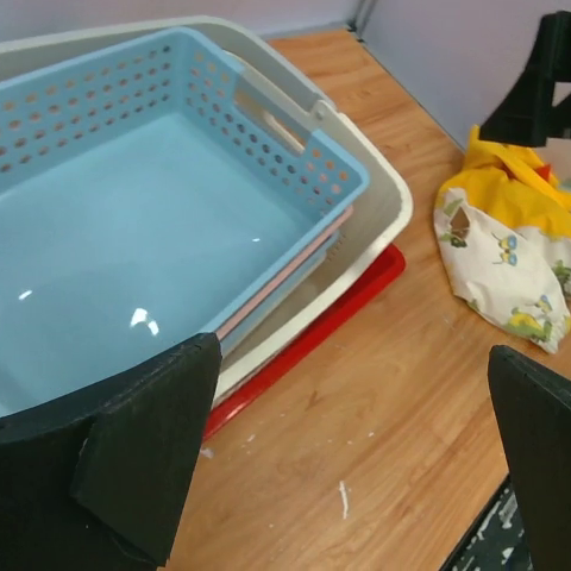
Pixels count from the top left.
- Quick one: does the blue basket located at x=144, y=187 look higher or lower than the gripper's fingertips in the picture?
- In the picture, the blue basket located at x=144, y=187 appears higher than the gripper's fingertips.
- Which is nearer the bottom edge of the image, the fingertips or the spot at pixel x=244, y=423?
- The spot at pixel x=244, y=423 is nearer the bottom of the image than the fingertips.
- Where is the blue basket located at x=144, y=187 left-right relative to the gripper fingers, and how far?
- From here, 18.1cm left.
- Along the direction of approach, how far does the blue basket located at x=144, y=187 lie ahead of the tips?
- Still 23.2cm.
